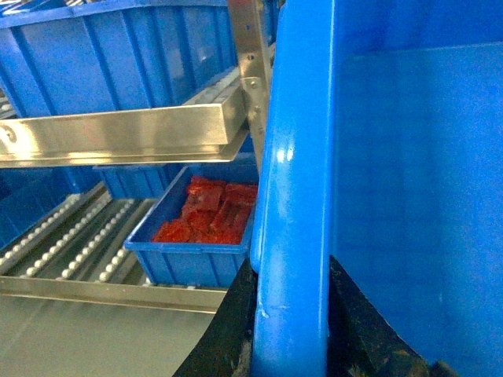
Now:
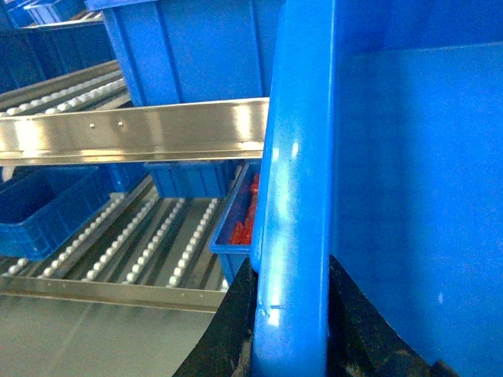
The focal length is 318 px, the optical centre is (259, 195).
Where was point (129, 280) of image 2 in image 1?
[63, 275]
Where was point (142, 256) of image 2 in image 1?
[81, 254]
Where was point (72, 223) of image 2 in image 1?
[22, 223]
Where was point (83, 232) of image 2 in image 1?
[33, 232]
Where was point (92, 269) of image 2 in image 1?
[32, 266]
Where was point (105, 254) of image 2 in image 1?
[48, 252]
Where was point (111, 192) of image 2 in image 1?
[67, 194]
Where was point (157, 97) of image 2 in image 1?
[35, 107]
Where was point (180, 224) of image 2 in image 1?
[123, 223]
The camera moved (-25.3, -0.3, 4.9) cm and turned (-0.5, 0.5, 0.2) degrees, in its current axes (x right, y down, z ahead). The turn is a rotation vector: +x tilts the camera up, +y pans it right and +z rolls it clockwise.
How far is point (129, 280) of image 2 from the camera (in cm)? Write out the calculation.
Match in image 1: (63, 275)
Lens distortion: small
With the camera's turn undone = (63, 275) rotated by (0.5, -0.5, -0.2) degrees = (60, 273)
Shift in x = 60 - 129 = -69 px
Pixels from centre = 60 - 259 = -199 px
Depth = (focal length × move right - pixels from centre × move ahead) / shift = (318 × (-25.3) - (-199) × 4.9) / (-69) = (-8045.4 - (-975.1)) / (-69) = -7070.3 / (-69) = 102.5 cm
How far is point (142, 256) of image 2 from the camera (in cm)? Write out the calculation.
Match in image 1: (81, 254)
Lens distortion: small
With the camera's turn undone = (81, 254) rotated by (0.5, -0.5, -0.2) degrees = (78, 252)
Shift in x = 78 - 142 = -64 px
Pixels from centre = 78 - 259 = -181 px
Depth = (focal length × move right - pixels from centre × move ahead) / shift = (318 × (-25.3) - (-181) × 4.9) / (-64) = (-8045.4 - (-886.9)) / (-64) = -7158.5 / (-64) = 111.9 cm
